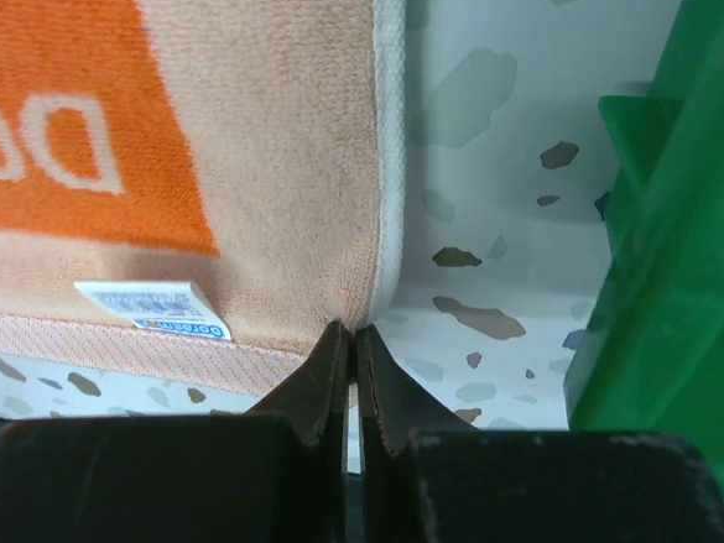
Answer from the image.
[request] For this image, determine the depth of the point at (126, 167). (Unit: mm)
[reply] approx. 130 mm
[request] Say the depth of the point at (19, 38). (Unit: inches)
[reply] approx. 4.4 in
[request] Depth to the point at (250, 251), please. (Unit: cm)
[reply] approx. 14.2 cm
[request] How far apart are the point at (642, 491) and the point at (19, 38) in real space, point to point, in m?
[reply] approx. 0.144 m
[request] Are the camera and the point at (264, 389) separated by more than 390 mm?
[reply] no
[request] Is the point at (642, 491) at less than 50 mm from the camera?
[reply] yes
